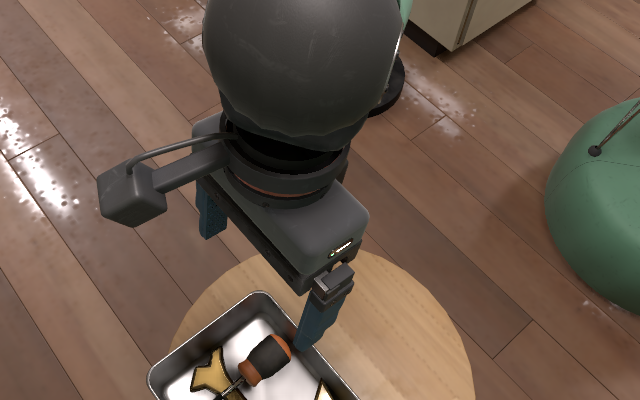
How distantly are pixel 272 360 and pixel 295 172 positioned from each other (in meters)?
0.322

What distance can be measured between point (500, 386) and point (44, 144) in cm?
123.8

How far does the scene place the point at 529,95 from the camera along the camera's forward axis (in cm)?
164.2

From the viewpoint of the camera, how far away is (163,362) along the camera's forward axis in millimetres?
534

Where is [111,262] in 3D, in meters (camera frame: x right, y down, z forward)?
(-0.476, 0.143, 1.315)

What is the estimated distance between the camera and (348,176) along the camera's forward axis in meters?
1.469

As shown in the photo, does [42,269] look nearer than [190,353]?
No

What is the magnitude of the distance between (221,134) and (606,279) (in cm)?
121.0

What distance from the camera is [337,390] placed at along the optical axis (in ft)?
1.844

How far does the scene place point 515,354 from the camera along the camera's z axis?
4.093ft

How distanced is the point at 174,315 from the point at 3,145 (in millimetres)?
661

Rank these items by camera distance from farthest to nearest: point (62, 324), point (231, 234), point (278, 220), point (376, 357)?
point (231, 234)
point (62, 324)
point (376, 357)
point (278, 220)

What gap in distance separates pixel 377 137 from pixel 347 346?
0.992 m

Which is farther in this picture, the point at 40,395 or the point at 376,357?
the point at 40,395

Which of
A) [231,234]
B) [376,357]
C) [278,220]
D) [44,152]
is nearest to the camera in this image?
[278,220]

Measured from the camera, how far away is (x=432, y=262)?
1353 millimetres

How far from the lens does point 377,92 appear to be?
0.245 meters

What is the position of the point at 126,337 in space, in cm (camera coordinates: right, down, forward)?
(-41.2, 29.3, 122.7)

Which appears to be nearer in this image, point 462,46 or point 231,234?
point 231,234

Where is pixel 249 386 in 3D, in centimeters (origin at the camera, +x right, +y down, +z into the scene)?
(-7.1, 18.7, 57.9)

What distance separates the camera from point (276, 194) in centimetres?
29.7

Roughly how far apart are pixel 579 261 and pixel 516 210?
0.201 m

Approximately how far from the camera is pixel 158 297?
1.277 metres
